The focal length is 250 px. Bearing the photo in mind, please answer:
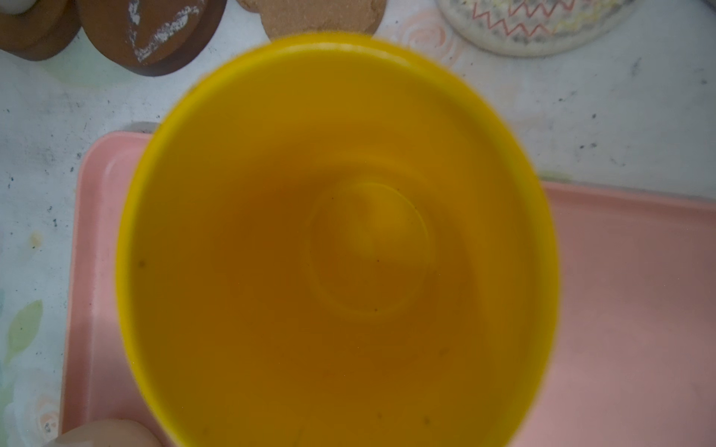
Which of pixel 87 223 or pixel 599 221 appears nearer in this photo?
pixel 599 221

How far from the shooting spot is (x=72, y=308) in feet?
0.570

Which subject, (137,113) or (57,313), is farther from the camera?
(57,313)

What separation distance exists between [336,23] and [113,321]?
23.7cm

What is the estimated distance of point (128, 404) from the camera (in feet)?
0.590

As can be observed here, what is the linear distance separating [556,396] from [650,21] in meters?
0.171

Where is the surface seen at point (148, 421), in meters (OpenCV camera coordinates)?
(-0.143, 0.122, 0.177)

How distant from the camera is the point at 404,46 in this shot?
13.7 centimetres

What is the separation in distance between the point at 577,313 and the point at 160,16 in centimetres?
27.9

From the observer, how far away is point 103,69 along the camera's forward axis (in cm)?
17.7

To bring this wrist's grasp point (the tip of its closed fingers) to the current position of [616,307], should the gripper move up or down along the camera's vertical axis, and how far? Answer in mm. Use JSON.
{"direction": "up", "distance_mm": 19}

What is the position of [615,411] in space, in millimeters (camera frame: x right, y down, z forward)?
(128, 79, 121)

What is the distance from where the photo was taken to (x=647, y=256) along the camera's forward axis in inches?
4.54

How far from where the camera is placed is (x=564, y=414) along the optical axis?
125mm

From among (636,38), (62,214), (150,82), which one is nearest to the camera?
(636,38)

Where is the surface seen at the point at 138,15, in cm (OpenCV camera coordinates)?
(-13.1, -12.9, 15.6)

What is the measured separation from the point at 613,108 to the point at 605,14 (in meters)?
0.039

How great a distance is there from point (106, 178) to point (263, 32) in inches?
5.60

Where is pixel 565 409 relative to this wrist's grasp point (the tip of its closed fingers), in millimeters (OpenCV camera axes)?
(108, 30, 30)

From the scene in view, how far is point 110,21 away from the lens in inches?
6.30

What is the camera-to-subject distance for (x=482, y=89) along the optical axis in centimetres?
13.0

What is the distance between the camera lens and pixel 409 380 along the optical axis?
0.237 ft

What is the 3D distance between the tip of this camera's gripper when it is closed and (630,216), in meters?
0.145

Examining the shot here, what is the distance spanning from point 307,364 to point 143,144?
17.4 centimetres

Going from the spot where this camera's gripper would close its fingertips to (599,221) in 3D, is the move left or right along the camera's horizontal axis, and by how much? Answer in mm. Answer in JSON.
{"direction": "right", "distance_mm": 119}

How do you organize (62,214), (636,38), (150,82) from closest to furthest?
(636,38) < (150,82) < (62,214)

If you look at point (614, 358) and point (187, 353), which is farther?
point (614, 358)
